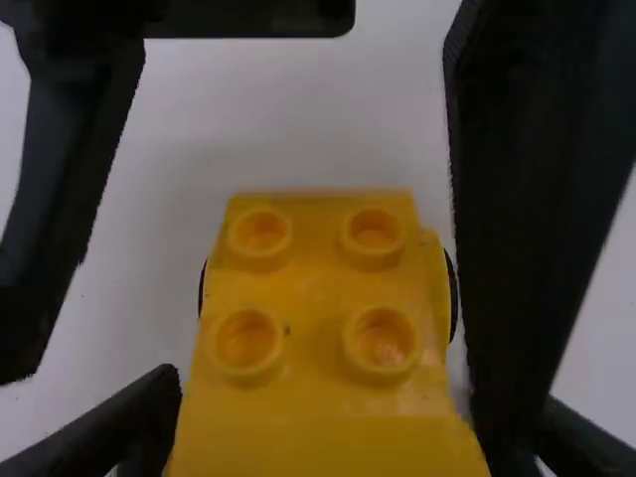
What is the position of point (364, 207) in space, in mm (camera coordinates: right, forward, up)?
(8, 84, 8)

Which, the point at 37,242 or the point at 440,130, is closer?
the point at 37,242

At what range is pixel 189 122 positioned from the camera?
176 mm

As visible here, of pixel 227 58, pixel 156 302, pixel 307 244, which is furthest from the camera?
pixel 227 58

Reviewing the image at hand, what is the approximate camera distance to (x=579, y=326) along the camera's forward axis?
112mm

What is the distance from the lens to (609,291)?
0.388 ft

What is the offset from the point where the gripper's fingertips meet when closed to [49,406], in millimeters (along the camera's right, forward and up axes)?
(-75, 9, -10)

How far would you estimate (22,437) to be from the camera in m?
0.099

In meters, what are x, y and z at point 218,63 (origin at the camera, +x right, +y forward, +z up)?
(-0.058, 0.207, 0.096)

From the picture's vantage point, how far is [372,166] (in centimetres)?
15.5

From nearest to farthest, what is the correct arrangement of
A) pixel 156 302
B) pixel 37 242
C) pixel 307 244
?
pixel 37 242 < pixel 307 244 < pixel 156 302

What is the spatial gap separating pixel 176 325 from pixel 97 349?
0.023 meters

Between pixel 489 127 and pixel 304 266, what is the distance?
1.66 inches

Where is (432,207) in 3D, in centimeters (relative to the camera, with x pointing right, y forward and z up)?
(3.8, 14.1, 1.3)

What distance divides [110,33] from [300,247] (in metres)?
0.059

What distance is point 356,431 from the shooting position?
6.0 cm

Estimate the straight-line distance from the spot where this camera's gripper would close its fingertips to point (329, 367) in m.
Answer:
0.031

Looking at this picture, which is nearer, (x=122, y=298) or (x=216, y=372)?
(x=216, y=372)

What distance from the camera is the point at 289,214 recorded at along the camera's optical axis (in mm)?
87

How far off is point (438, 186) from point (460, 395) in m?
0.076

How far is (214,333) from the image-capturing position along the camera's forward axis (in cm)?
6.7

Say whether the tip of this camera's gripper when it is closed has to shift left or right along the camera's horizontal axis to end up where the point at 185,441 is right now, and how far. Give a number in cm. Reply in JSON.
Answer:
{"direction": "left", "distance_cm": 2.2}

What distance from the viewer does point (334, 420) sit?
0.062 m

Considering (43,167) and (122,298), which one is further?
(122,298)

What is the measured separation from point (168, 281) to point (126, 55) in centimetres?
6.8

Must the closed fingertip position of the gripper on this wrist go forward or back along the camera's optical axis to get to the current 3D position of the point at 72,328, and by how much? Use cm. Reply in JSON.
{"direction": "forward", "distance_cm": 2.2}

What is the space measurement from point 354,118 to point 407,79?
0.137 feet
